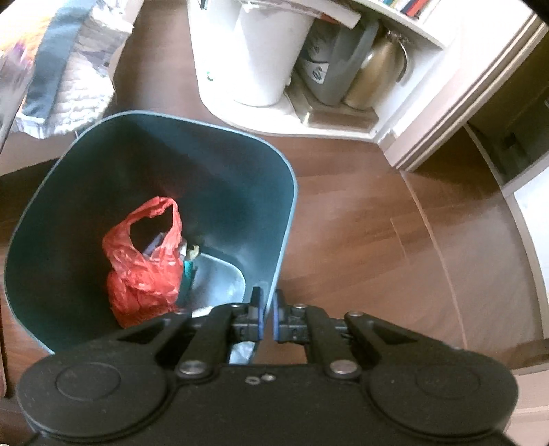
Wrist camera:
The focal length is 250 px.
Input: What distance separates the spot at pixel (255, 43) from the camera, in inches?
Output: ~18.2 inches
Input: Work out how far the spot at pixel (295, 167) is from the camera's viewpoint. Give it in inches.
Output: ~23.5 inches
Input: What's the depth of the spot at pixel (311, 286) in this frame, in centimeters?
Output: ~48.9 centimeters
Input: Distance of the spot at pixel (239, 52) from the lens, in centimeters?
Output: ~50.2 centimeters
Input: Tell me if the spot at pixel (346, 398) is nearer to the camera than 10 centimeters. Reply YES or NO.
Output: YES
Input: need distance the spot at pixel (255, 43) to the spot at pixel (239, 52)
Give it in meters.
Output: ~0.057 meters
